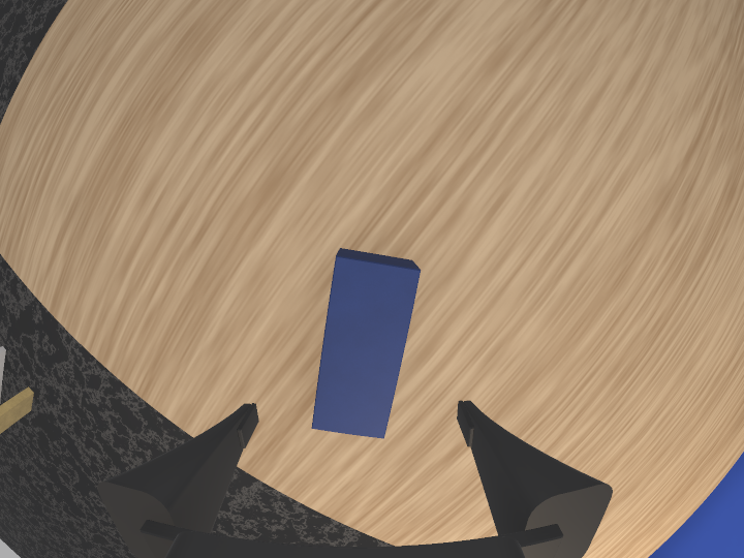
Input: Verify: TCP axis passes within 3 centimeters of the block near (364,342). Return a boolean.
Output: true
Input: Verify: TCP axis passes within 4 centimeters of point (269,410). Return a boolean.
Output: false
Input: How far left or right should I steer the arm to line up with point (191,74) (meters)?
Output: Looks like 0.122 meters left.
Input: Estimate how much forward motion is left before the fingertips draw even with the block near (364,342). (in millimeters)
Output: 52 millimeters forward.
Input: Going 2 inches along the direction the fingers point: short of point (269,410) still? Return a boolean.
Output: true
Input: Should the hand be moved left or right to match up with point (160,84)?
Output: Looks like left.
